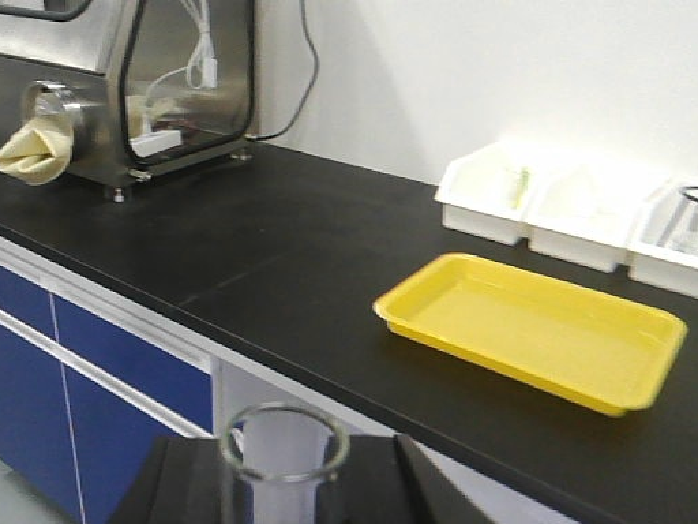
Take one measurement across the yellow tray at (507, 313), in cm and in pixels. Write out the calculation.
True span ≈ 33.9 cm
Edge pixels: (411, 276), (666, 375)
Span in pixels = √((666 − 411)² + (375 − 276)²) = 274 px
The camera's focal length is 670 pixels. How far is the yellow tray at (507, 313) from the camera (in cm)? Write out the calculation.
Distance from the camera = focal length × true span ÷ span in pixels = 670 × 33.9 ÷ 274 = 82.9 cm
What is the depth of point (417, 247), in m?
1.133
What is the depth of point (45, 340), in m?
1.277
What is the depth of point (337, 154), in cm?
156.4
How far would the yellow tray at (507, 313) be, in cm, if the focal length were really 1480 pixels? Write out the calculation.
Distance from the camera = focal length × true span ÷ span in pixels = 1480 × 33.9 ÷ 274 = 183.1 cm
